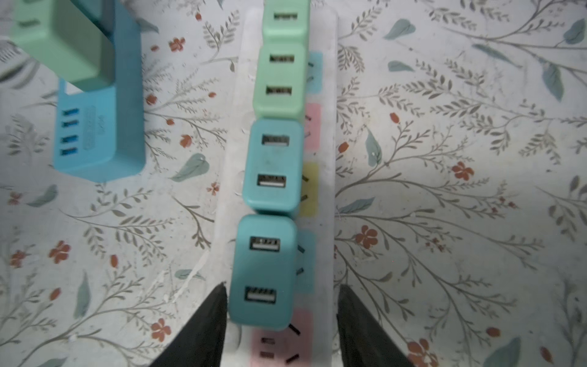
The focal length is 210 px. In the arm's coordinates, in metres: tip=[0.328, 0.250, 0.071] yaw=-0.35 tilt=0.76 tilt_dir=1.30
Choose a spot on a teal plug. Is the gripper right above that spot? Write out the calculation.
Teal plug: pixel (266, 243)
Where the gripper would land: (280, 296)
Offset right in the picture ≈ -0.005 m
Offset up in the picture ≈ 0.022 m
Picture right, in the arm's axes = (cos(yaw), sin(yaw)) = (cos(-0.35), sin(-0.35)) = (0.939, -0.343)
Picture up, in the arm's axes = (-sin(yaw), cos(yaw)) = (0.343, 0.939)
Move = offset right · picture right + offset up · picture up = -0.005 · (0.939, -0.343) + 0.022 · (0.343, 0.939) = (0.003, 0.022) m
Target = tip + move = (0.328, 0.250) + (0.003, 0.022) = (0.331, 0.272) m
Length of the move = √(0.003² + 0.022²) = 0.022 m
Lined up (within 0.02 m)? 0.022 ≥ 0.02, so no
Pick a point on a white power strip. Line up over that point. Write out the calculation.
White power strip: pixel (302, 344)
Where the gripper would land: (280, 296)
Offset right in the picture ≈ 0.010 m
Offset up in the picture ≈ -0.029 m
Picture right, in the arm's axes = (cos(yaw), sin(yaw)) = (cos(-0.35), sin(-0.35)) = (0.939, -0.343)
Picture up, in the arm's axes = (-sin(yaw), cos(yaw)) = (0.343, 0.939)
Move = offset right · picture right + offset up · picture up = 0.010 · (0.939, -0.343) + (-0.029) · (0.343, 0.939) = (-0.001, -0.031) m
Target = tip + move = (0.328, 0.250) + (-0.001, -0.031) = (0.327, 0.219) m
Length of the move = √((-0.001)² + (-0.031)²) = 0.031 m
Lined up already (within 0.02 m)? 0.031 ≥ 0.02, so no
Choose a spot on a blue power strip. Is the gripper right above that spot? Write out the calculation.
Blue power strip: pixel (98, 150)
Where the gripper would land: (280, 296)
Offset right in the picture ≈ -0.136 m
Offset up in the picture ≈ 0.083 m
Picture right, in the arm's axes = (cos(yaw), sin(yaw)) = (cos(-0.35), sin(-0.35)) = (0.939, -0.343)
Picture up, in the arm's axes = (-sin(yaw), cos(yaw)) = (0.343, 0.939)
Move = offset right · picture right + offset up · picture up = -0.136 · (0.939, -0.343) + 0.083 · (0.343, 0.939) = (-0.099, 0.125) m
Target = tip + move = (0.328, 0.250) + (-0.099, 0.125) = (0.229, 0.375) m
Length of the move = √((-0.099)² + 0.125²) = 0.159 m
Lined up (within 0.02 m)? 0.159 ≥ 0.02, so no
